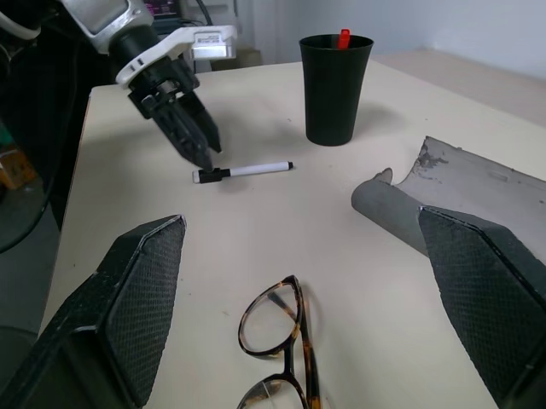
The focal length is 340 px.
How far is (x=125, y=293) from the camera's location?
0.064m

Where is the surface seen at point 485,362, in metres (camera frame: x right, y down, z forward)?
(0.046, 0.034, 0.071)

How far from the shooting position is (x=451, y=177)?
1.052 feet

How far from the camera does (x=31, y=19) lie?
30.2cm

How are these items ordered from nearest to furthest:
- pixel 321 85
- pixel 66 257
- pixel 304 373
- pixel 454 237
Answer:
1. pixel 454 237
2. pixel 304 373
3. pixel 66 257
4. pixel 321 85

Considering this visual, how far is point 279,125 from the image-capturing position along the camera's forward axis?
0.472 metres

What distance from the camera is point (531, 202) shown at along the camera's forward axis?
27.4 cm

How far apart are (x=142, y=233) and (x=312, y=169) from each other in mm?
312

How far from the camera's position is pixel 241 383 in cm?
19.2

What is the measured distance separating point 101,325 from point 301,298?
0.589 feet

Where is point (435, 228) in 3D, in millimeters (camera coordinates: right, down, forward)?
(46, 7, 93)

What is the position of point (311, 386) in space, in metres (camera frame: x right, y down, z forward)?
(0.024, 0.100, 0.185)

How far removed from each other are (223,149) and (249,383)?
0.290 m

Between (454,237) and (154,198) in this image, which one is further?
(154,198)

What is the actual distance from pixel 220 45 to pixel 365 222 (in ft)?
0.675

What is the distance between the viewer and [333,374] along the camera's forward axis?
0.633ft

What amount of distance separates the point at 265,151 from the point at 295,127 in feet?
0.253

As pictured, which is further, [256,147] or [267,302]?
[256,147]

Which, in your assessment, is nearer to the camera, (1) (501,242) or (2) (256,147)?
(1) (501,242)

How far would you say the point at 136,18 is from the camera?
302mm

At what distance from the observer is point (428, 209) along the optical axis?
0.098 m

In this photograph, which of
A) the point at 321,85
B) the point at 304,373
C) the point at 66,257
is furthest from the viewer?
the point at 321,85

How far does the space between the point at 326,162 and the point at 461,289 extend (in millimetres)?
315
